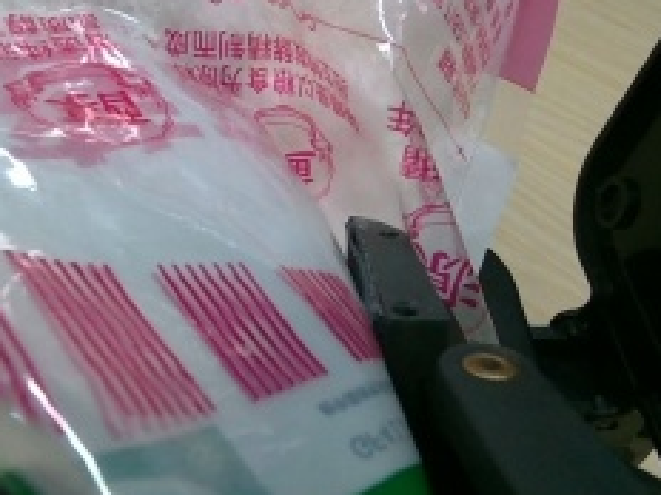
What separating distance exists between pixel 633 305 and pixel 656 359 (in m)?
0.011

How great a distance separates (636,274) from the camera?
0.388 ft

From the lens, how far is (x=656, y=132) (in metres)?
0.116

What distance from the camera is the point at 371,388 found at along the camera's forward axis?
7.4cm

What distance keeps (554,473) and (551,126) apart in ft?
0.944

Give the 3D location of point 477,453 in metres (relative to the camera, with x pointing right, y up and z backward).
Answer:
(0.014, -0.020, -0.061)

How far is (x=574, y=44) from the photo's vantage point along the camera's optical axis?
0.379m

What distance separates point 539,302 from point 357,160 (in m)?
0.134

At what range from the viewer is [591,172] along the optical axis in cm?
12.9

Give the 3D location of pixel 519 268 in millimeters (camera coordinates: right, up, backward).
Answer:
(74, -8, -250)

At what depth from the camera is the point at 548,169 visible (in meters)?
0.295

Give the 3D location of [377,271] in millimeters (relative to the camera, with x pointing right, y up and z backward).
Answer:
(7, -4, -93)

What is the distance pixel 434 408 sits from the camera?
0.237ft

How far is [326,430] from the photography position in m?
0.068

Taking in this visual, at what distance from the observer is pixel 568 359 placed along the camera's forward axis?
11.5 centimetres
